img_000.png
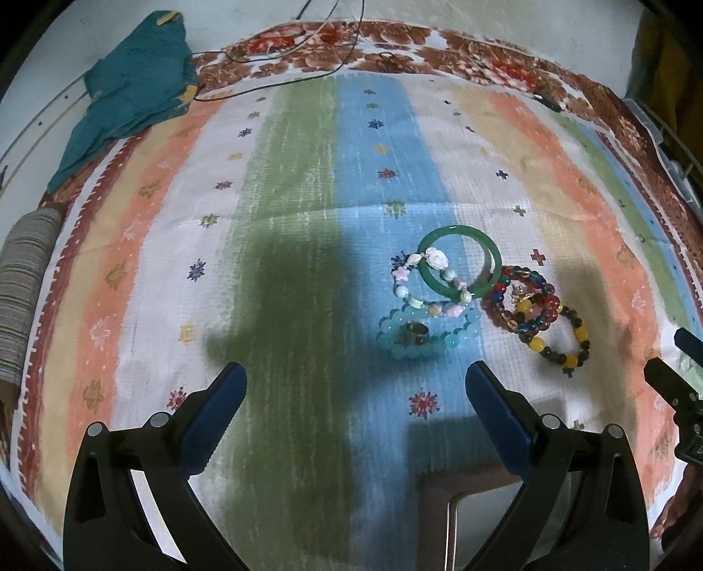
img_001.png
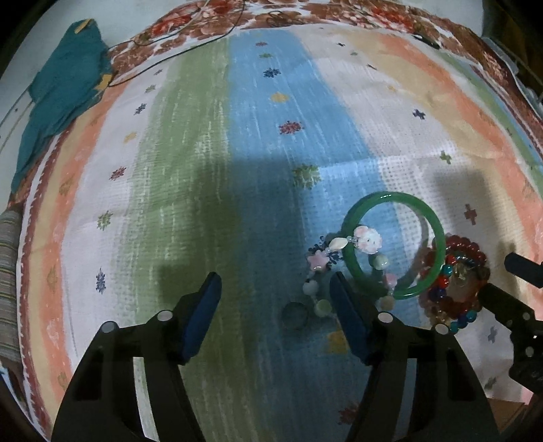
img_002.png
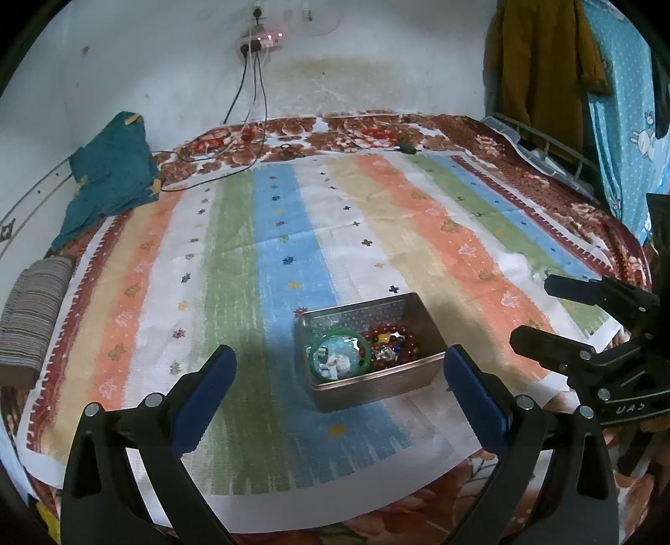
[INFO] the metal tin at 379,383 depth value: 230 mm
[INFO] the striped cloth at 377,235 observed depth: 476 mm
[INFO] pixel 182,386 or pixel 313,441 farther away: Pixel 313,441
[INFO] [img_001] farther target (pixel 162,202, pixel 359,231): Pixel 162,202
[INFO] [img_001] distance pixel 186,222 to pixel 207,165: 53 mm
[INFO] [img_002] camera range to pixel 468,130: 960 mm
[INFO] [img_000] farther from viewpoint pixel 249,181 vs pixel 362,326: Pixel 249,181
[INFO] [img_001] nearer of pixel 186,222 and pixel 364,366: Pixel 364,366
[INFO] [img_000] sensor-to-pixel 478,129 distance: 334 mm
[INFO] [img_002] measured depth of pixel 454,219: 527 mm
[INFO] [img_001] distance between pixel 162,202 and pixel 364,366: 194 mm
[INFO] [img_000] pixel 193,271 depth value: 217 mm
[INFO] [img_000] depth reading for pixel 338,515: 134 mm
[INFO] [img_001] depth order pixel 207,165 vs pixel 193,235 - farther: Pixel 207,165
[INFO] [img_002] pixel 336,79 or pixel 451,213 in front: Pixel 451,213
